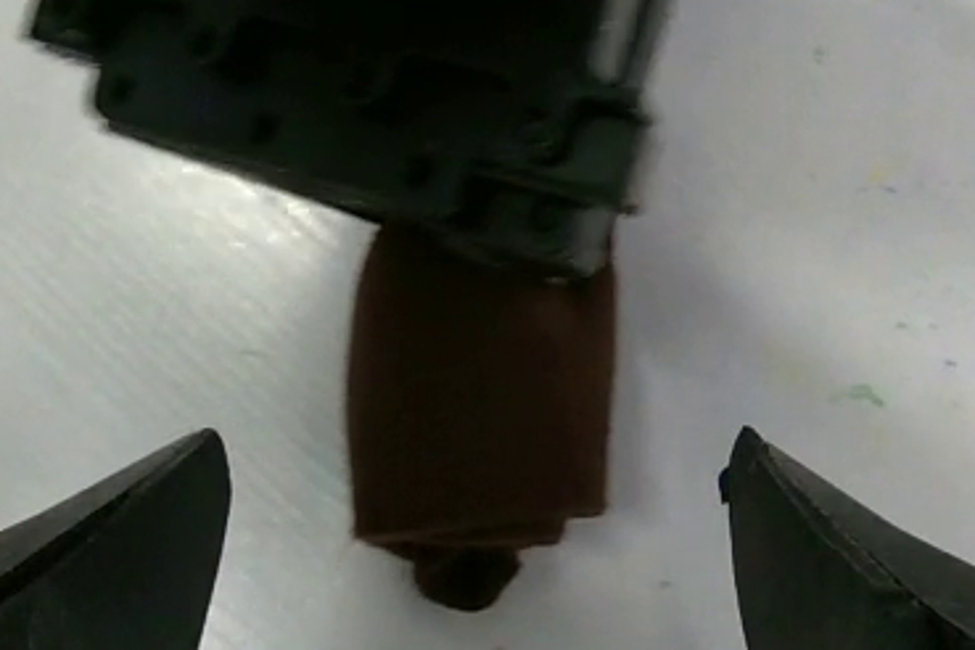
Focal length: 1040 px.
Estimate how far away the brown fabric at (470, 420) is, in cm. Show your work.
Physical span: about 4.7 cm
Opposite edges: (348, 413), (609, 429)
Apparent span = sqrt((609 - 348)^2 + (429 - 413)^2) = 261 px
Depth = focal length * physical span / apparent span = 1040 * 4.7 / 261 = 18.7 cm
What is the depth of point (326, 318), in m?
0.222
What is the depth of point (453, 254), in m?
0.179
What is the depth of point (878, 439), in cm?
22.1
